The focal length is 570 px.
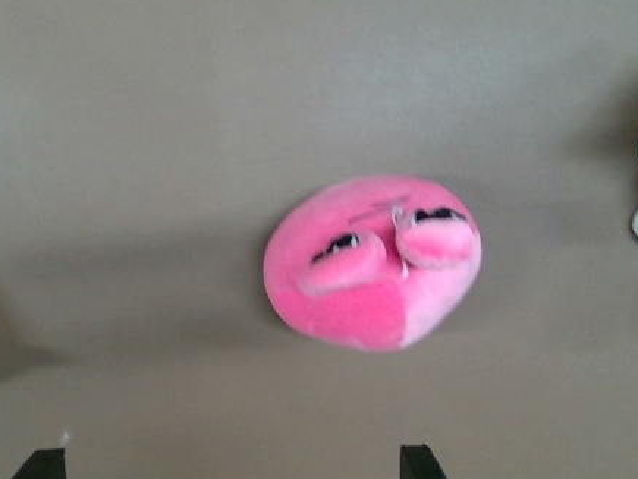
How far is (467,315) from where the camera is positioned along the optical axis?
586 mm

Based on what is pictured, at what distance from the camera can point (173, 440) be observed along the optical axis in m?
0.610

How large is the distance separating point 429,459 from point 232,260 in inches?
17.95

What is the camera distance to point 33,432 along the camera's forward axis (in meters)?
0.611

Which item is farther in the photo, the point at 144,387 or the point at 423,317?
the point at 144,387

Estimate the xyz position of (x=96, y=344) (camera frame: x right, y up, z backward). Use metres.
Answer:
(-0.242, -0.115, -0.594)

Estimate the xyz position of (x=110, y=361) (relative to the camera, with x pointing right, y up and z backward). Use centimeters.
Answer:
(-22.6, -13.2, -59.7)

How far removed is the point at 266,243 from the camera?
57.7 cm

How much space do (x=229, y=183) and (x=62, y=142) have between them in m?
0.178

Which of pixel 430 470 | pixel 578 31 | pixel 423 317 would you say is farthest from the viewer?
pixel 578 31

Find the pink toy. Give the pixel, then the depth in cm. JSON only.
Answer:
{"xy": [373, 261], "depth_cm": 38.4}

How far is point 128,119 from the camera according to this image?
21.97 inches

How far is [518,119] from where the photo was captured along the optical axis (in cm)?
55.6

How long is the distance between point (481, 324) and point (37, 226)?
1.547 ft

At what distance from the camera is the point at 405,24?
54.4cm

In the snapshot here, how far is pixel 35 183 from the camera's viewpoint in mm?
568

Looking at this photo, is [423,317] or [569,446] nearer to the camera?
[423,317]

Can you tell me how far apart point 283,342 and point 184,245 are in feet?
0.475
